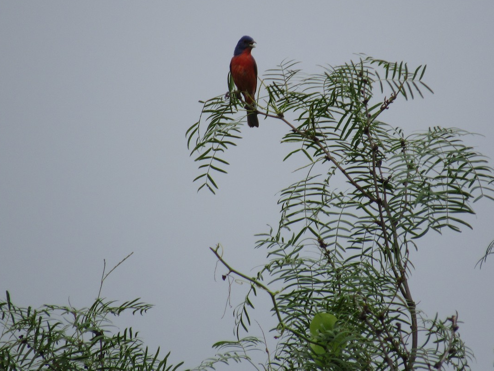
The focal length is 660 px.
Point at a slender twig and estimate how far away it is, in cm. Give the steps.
Pixel: (264, 288)
Opposite edges: (212, 247), (312, 343)
Size in the image = √((312 − 212)² + (343 − 247)²) = 139 px
Actual size ≈ 19.0 cm
Distance = focal length × actual size / size in the image = 660 × 19.0 / 139 = 90.2 cm
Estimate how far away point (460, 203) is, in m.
0.902
